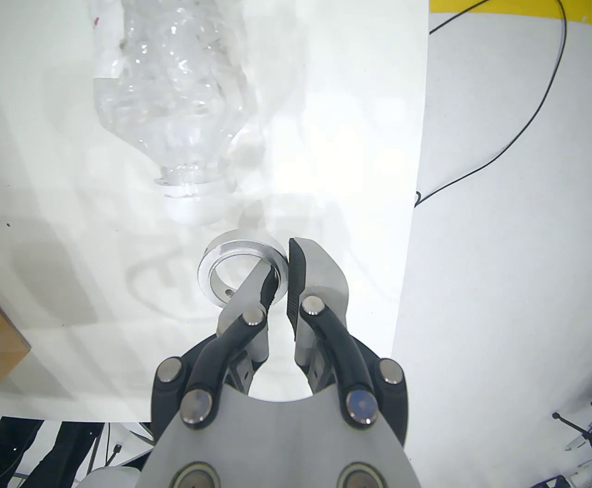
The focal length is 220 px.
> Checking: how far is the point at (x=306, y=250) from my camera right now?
I'd estimate 109 mm.
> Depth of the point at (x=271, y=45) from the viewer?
Maybe 106 mm.
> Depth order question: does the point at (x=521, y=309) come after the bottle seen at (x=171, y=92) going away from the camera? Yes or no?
Yes.
